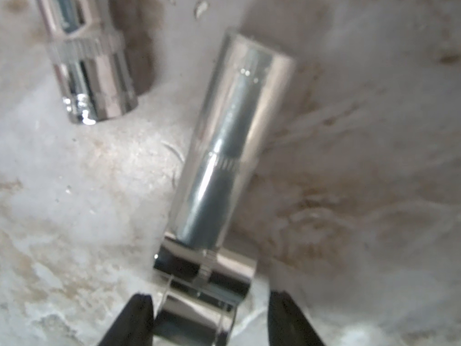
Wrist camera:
<question>Say how the jaws should travel, in their own frame, to arrive at the long socket @ (230, 142). (in m) A rough figure will do.</question>
<answer>0.00 m to the right / 0.06 m up / 0.00 m back</answer>
<question>How far is the short chrome socket @ (193, 321) from me, looking through this camera in m? A rough figure will do.</question>
<answer>0.08 m</answer>
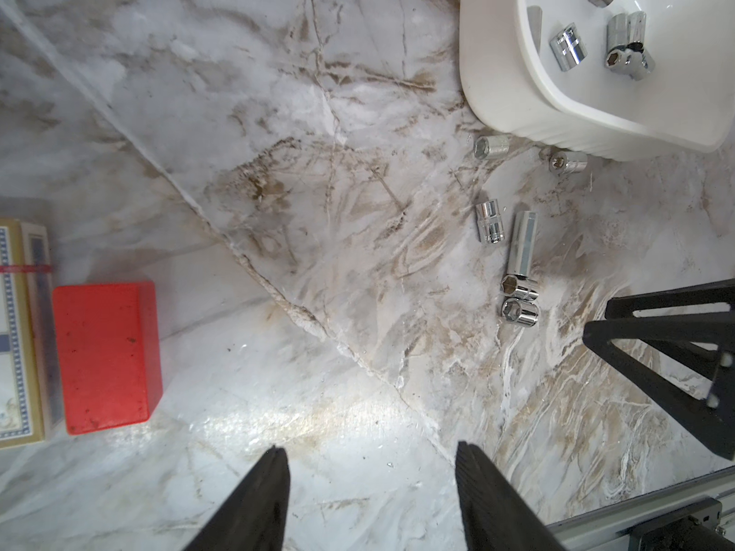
<question>Say how the jaws should travel, in their own frame, to arrive at the red block. (in m) A rough figure will do.</question>
<answer>0.11 m to the left / 0.01 m up / 0.04 m forward</answer>
<question>How far is the white storage box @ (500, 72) from me, looking through this camera in m? A rough figure will do.</question>
<answer>0.18 m</answer>
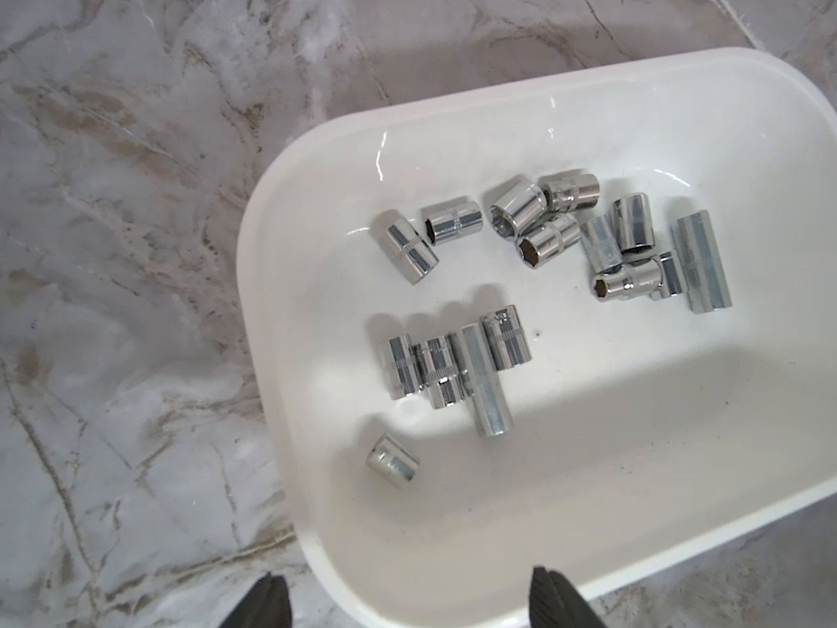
<question>Say how the jaws should travel, in their own frame, to arrive at the white storage box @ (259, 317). (in m) A rough figure will do.</question>
<answer>0.05 m to the left / 0.03 m up / 0.06 m forward</answer>
